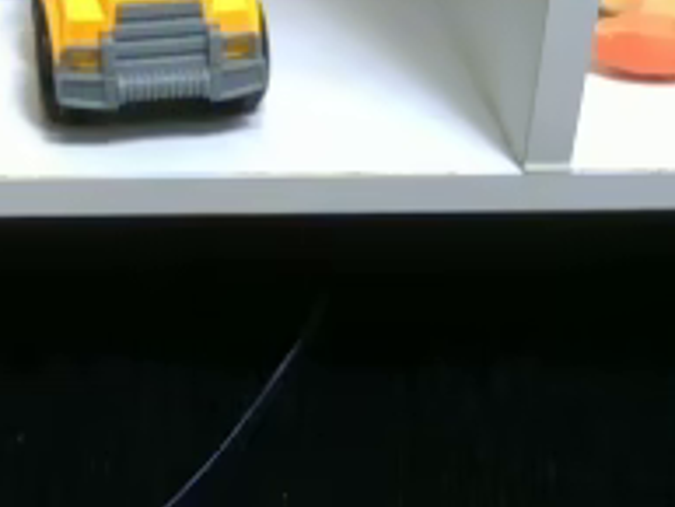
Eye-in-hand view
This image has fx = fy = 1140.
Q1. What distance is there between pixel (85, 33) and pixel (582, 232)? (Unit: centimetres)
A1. 23.8cm

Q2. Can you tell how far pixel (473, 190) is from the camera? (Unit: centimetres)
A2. 30.3cm

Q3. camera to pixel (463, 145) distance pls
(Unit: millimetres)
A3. 312mm

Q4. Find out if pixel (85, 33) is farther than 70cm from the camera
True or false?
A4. false

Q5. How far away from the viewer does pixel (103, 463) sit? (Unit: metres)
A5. 0.331m

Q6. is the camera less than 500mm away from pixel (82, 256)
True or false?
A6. true

